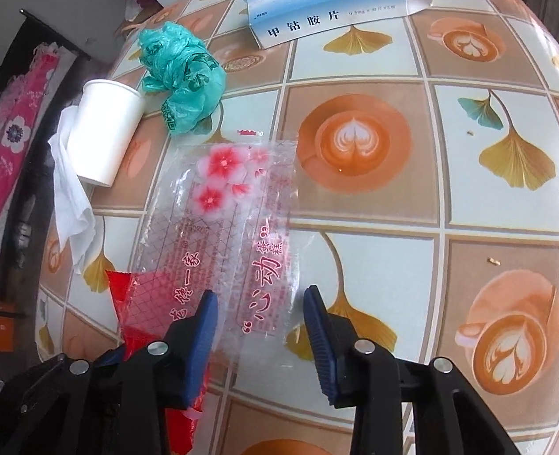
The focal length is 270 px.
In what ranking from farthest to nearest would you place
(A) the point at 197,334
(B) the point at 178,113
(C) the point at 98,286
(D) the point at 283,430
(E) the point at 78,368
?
(C) the point at 98,286, (B) the point at 178,113, (D) the point at 283,430, (A) the point at 197,334, (E) the point at 78,368

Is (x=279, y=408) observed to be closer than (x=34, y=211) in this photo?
Yes

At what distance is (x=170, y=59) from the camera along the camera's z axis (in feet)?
0.536

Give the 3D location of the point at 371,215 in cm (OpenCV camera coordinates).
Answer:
(4.5, -0.6, 12.9)

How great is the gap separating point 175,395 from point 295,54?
0.220 m

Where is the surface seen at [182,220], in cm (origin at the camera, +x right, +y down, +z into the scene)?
(-5.2, -0.4, 13.9)

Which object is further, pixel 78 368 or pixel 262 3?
pixel 262 3

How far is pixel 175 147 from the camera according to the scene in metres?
0.194

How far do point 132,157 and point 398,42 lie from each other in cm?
24.1

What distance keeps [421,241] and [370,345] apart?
6.2cm

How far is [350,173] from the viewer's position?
0.456 feet

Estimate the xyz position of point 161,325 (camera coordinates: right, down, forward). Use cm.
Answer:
(-6.0, 5.1, 12.4)

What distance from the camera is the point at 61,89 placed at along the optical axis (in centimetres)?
131.0

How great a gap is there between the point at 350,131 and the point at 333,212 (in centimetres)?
5.0

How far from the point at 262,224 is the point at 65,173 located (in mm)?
156

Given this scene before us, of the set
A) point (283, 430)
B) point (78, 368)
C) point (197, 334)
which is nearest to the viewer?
point (78, 368)

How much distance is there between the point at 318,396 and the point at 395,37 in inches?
9.29

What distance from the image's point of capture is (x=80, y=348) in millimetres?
178

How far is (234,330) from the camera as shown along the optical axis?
130mm

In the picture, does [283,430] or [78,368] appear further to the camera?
[283,430]

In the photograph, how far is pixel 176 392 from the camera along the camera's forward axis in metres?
0.062

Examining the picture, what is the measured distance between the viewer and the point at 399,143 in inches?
5.24

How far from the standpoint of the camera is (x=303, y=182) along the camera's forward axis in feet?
0.484
